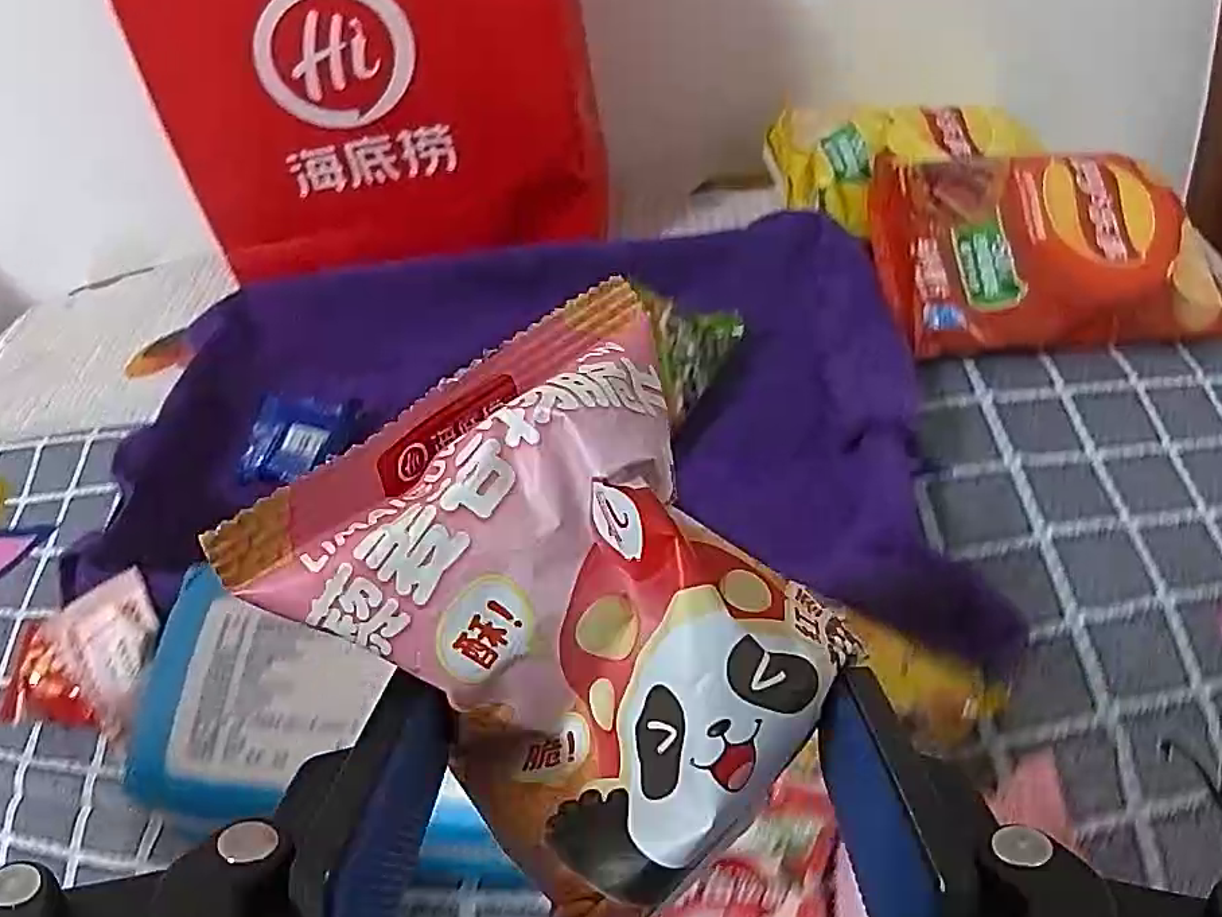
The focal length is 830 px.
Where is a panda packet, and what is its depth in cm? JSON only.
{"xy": [630, 676], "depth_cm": 9.9}
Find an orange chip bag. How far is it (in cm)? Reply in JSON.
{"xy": [989, 251], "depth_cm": 34.9}
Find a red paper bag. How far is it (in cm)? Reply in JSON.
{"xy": [346, 8], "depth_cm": 32.9}
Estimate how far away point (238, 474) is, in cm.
36.0
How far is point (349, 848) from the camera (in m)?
0.072
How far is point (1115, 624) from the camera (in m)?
0.260
